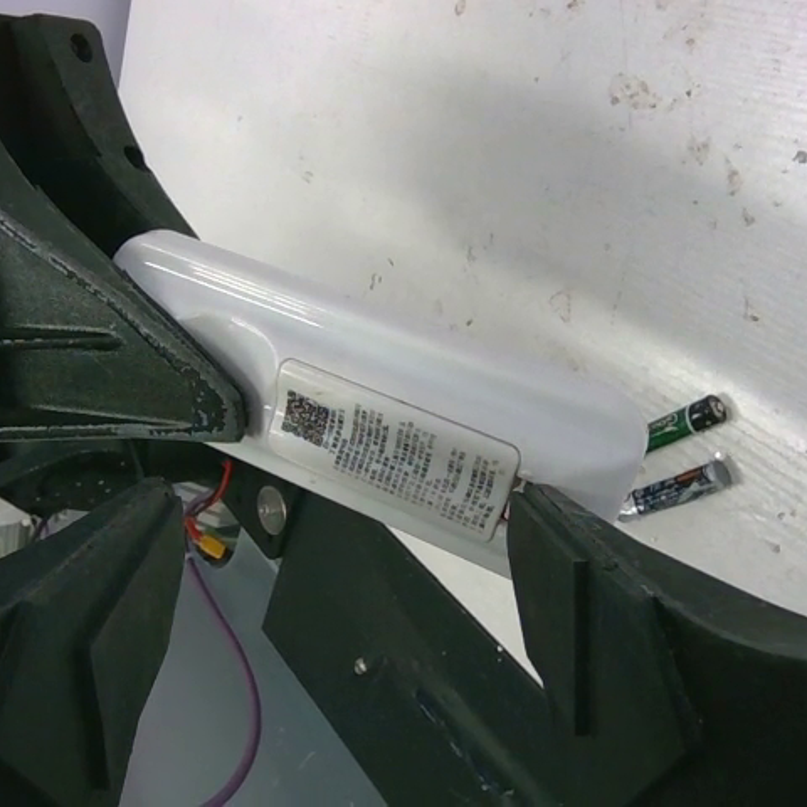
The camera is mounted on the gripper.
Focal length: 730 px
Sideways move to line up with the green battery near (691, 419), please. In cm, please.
In the left-right direction, the green battery near (691, 419) is displaced from the claw by 11.5 centimeters right.
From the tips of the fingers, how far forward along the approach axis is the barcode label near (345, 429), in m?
Counting only the direction the gripper points, the barcode label near (345, 429) is ahead of the jaw tips by 0.016 meters.
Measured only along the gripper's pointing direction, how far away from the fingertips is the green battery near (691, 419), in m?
In the pointing direction, the distance still to close between the jaws and the green battery near (691, 419) is 0.070 meters.
